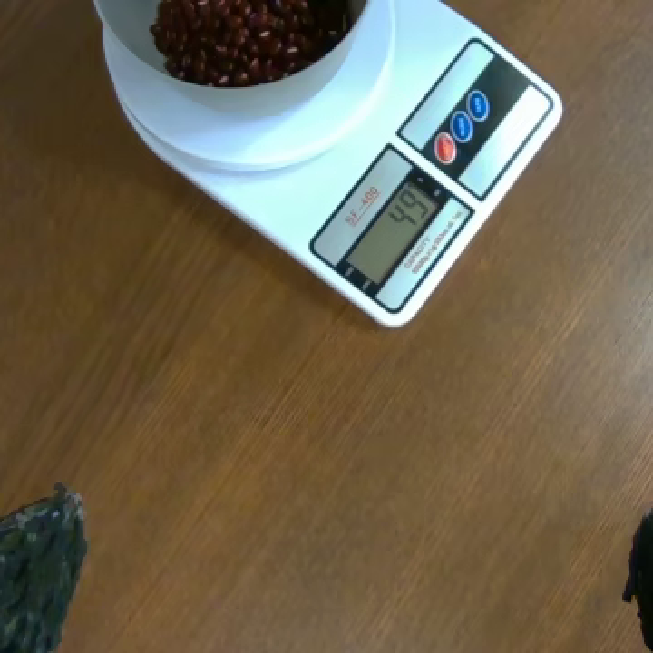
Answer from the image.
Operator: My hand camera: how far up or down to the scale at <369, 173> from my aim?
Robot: Up by 1.2 cm
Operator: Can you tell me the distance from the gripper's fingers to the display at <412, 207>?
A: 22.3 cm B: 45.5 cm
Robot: A
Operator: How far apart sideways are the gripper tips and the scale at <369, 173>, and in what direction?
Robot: Right by 0.1 cm
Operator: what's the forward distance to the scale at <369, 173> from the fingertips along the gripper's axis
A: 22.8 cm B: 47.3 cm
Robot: A
